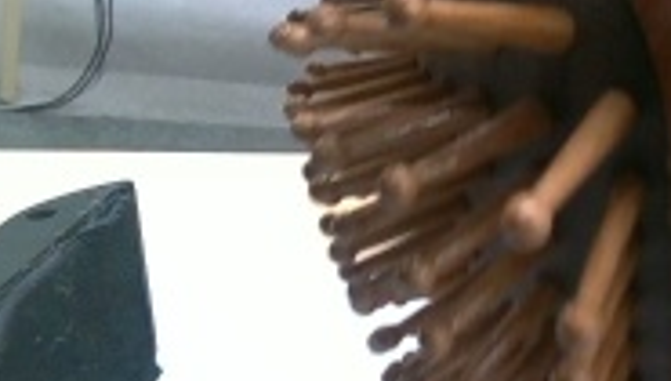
What's the distance between pixel [219, 288] and pixel [106, 125]? In m, please. Leave out the unit. Answer: 1.31
Tell me how far it is between pixel [172, 248] and pixel [56, 9]. In m, please. Leave out the unit. Answer: 1.66
How far off is pixel [121, 136] from whoever took this picture? In m, please. Leave out the unit. Answer: 1.53
